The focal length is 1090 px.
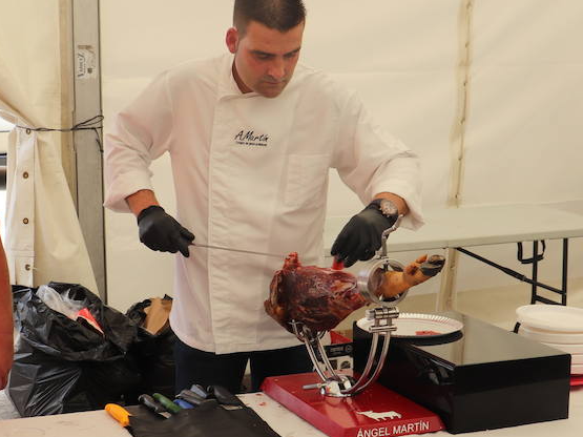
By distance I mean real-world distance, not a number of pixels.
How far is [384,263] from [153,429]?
556 millimetres

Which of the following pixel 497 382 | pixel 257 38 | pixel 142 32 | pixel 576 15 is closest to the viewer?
pixel 497 382

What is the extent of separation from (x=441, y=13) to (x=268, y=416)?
3546 millimetres

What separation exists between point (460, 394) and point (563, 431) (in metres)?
0.23

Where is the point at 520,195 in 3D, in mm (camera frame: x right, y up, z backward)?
(1201, 116, -5762)

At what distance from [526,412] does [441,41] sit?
3.51 metres

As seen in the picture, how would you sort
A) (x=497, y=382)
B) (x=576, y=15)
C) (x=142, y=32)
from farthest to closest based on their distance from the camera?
(x=576, y=15)
(x=142, y=32)
(x=497, y=382)

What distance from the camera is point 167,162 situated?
487 centimetres

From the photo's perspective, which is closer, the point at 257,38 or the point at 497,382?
the point at 497,382

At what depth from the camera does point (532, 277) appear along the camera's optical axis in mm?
5637

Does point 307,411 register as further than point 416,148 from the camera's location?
No

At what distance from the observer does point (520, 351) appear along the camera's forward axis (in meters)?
2.17

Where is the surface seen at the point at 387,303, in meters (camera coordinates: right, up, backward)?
(0.19, -0.17, -2.16)

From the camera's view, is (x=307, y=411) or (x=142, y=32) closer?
(x=307, y=411)

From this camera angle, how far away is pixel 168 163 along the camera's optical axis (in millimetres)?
4926

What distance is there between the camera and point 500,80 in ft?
18.3

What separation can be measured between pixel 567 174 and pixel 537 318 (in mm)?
3617

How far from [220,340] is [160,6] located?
2383mm

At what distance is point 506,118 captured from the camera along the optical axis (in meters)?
5.64

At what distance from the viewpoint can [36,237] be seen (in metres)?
4.58

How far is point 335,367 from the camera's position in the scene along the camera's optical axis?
2459mm

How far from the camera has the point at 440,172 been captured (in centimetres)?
552

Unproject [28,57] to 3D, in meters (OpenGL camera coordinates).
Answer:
(-1.10, 0.68, -4.58)
